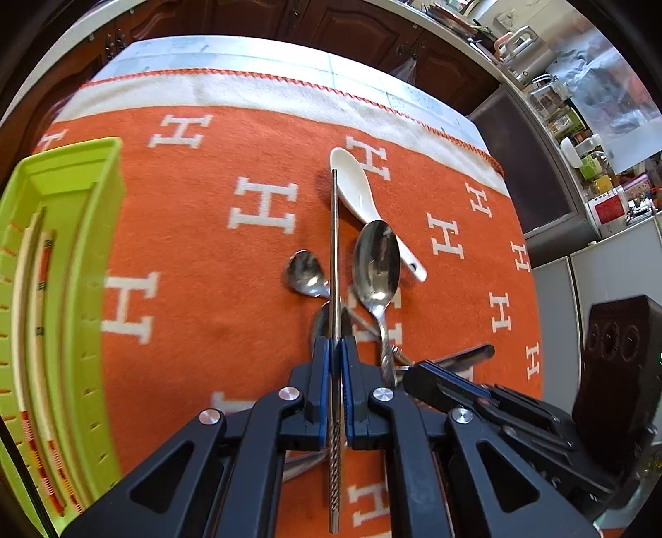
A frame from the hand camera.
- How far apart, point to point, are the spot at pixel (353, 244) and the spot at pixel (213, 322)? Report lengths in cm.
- ~11.4 centimeters.
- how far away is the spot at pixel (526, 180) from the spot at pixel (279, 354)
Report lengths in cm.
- ~85.6 centimeters.
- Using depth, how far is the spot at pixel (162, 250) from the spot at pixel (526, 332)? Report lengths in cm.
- ~40.4 centimeters.
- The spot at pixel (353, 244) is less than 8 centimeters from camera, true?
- No.
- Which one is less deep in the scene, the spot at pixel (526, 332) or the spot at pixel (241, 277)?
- The spot at pixel (241, 277).
